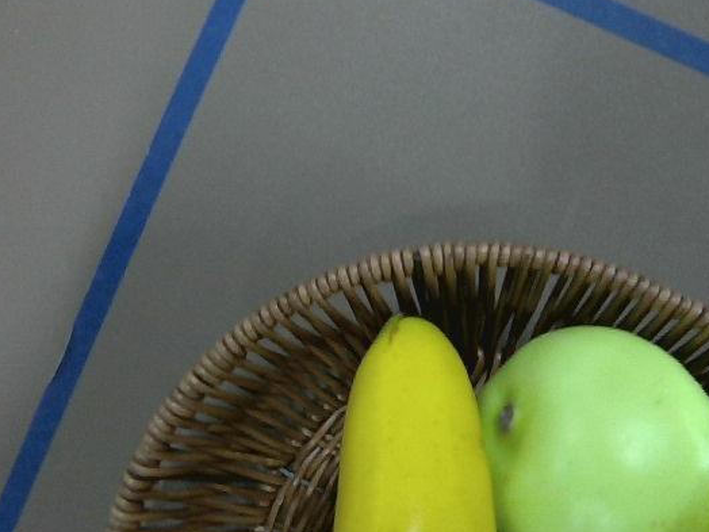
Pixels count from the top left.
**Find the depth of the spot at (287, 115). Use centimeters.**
It's roughly 23.0 cm from the lens.

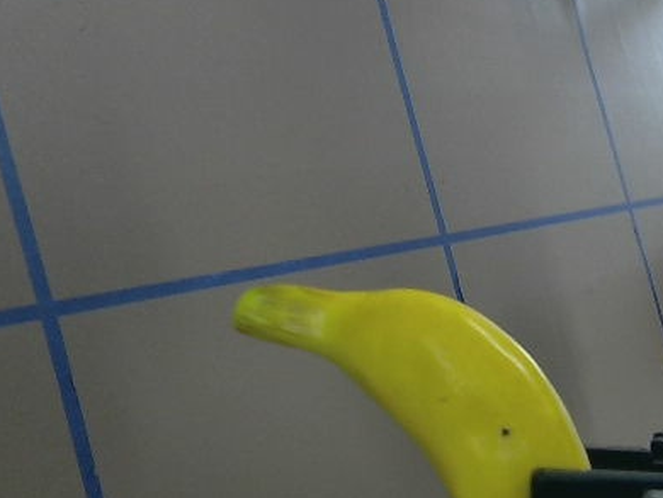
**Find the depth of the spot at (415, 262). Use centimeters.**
It's roughly 71.9 cm from the lens.

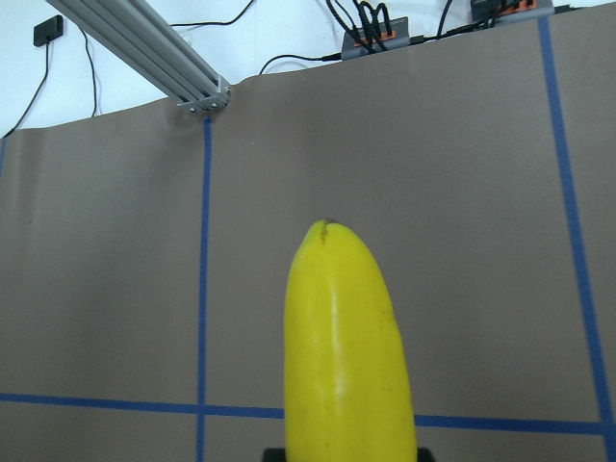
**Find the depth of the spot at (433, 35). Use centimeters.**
It's roughly 54.8 cm from the lens.

